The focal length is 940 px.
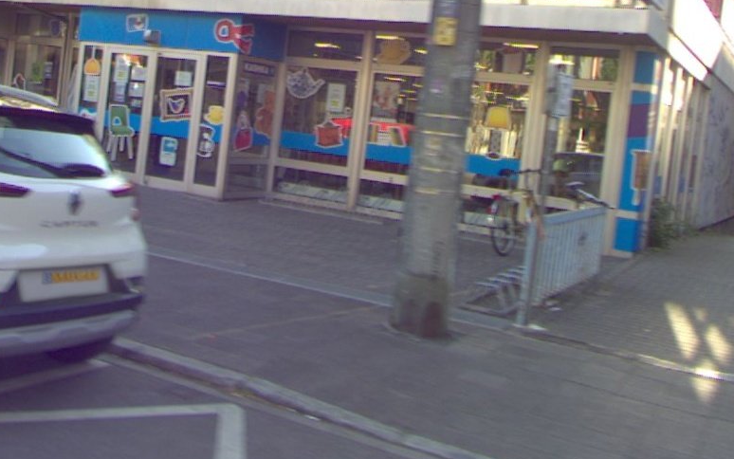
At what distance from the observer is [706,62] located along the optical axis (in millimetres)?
17080

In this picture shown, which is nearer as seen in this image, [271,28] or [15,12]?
[271,28]

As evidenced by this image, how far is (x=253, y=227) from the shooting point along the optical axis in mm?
12474

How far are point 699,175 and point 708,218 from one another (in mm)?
2444

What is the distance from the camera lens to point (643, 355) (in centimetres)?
797

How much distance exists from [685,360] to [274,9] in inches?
304

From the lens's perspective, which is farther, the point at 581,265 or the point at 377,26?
the point at 377,26

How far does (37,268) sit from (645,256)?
10.4 metres

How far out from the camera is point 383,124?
1446 cm

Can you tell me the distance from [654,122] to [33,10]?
10441 millimetres

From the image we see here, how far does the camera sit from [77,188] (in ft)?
15.3

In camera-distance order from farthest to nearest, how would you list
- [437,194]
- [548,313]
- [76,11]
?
[76,11] > [548,313] > [437,194]

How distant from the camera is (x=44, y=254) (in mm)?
4409

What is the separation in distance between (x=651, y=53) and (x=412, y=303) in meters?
7.06

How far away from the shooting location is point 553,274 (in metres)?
8.83

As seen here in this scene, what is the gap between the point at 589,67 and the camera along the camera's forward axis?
18.5m

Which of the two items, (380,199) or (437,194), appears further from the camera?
(380,199)

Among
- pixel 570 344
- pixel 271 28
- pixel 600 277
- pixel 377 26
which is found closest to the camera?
pixel 570 344

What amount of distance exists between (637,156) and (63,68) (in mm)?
10213

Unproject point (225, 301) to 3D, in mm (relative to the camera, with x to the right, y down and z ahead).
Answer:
(-1210, 582, 7899)

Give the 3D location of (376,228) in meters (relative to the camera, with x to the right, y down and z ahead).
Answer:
(0.09, -0.04, 13.68)

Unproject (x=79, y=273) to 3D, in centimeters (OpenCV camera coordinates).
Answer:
(-145, 22, 459)

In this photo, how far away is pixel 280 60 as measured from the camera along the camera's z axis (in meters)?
14.9
